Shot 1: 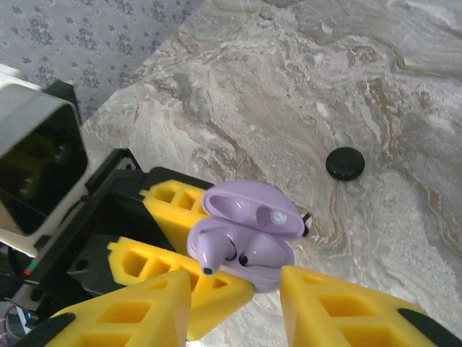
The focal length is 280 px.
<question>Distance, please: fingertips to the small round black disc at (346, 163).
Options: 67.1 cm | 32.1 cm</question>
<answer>32.1 cm</answer>
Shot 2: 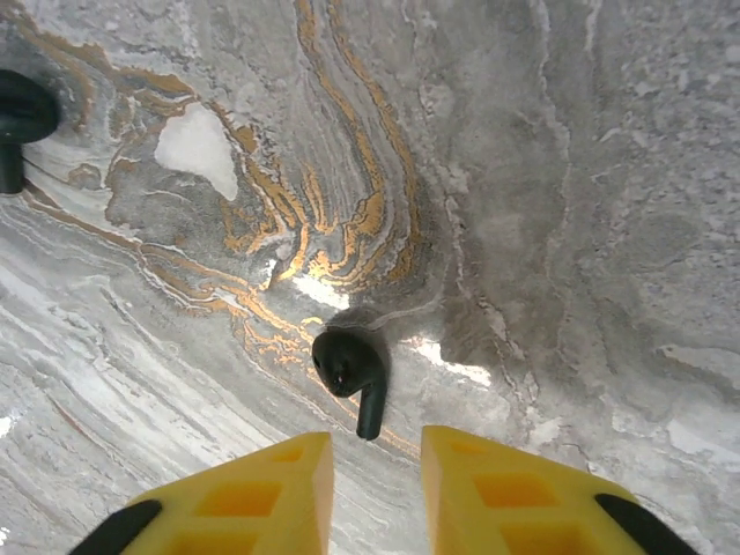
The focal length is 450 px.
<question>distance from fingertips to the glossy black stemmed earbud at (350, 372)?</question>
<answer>1.9 cm.</answer>
